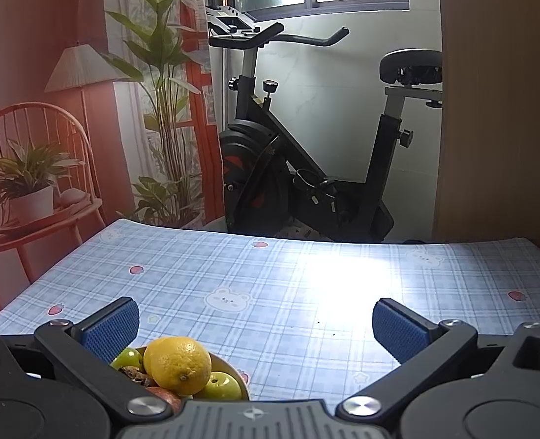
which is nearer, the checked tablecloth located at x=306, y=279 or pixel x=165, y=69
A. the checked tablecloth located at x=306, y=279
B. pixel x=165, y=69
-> A.
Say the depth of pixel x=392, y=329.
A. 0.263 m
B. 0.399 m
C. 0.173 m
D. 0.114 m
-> D.
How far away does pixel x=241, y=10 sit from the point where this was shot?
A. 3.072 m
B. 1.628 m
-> B.
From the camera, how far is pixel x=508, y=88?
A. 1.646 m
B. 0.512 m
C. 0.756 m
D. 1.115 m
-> B.
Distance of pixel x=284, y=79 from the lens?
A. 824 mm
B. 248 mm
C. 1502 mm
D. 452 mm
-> C.
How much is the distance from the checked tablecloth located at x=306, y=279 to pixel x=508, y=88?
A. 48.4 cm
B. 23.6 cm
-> A.
